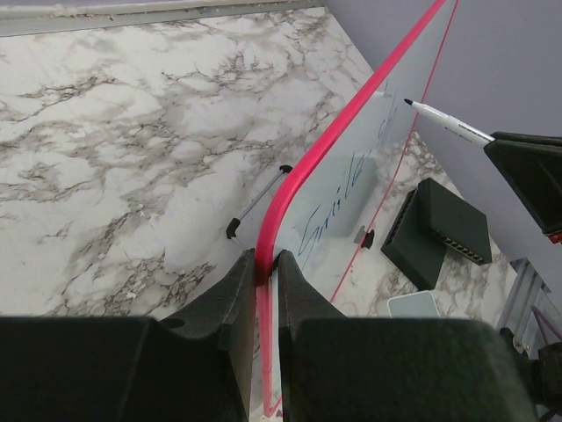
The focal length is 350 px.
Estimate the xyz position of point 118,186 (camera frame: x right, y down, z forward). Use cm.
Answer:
(-17.1, -2.9, 35.4)

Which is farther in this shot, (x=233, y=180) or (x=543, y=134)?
(x=543, y=134)

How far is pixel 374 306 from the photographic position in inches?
18.76

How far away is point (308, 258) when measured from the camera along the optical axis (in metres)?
0.199

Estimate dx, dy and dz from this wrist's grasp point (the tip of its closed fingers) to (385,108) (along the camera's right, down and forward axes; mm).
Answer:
(75, -90, 80)

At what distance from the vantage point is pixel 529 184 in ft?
0.846

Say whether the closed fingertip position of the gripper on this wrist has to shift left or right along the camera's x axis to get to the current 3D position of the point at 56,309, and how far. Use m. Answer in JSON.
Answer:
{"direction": "left", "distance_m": 0.187}

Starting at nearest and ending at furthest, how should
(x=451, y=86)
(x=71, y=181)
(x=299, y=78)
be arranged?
(x=71, y=181) → (x=299, y=78) → (x=451, y=86)

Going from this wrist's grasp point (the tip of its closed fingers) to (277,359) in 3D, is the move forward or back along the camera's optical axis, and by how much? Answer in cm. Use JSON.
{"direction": "back", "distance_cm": 10.3}

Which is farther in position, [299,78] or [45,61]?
[299,78]

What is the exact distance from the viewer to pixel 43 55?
36.5cm

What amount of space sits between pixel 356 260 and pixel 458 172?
1.289 ft

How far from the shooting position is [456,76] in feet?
2.150

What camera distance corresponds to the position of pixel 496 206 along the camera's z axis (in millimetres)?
711

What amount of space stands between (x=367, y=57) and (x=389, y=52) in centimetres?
5.0

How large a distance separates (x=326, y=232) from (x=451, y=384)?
0.608ft

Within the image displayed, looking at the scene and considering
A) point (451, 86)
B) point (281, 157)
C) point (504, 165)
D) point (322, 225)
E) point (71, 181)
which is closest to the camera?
point (322, 225)

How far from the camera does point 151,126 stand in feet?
1.313

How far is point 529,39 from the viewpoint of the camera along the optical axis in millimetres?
563

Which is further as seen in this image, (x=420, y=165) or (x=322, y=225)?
(x=420, y=165)

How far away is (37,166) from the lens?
322 mm

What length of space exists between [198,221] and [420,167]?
1.559 ft

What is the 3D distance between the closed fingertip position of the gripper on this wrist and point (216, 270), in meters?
0.240

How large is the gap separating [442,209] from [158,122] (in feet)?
1.494

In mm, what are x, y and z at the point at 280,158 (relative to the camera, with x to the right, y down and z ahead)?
(-5, -80, 487)

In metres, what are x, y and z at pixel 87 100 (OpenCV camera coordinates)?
(-0.214, -0.125, 0.371)

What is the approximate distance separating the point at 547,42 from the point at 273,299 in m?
0.669
